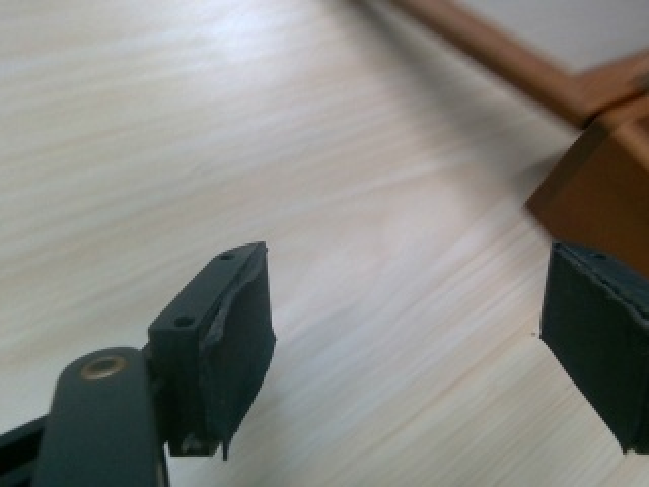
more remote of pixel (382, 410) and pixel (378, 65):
Pixel (378, 65).
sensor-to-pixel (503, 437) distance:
0.129m.
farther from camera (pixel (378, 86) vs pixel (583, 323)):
Pixel (378, 86).
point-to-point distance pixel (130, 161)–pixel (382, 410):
0.123m.
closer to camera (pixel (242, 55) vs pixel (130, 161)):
Pixel (130, 161).
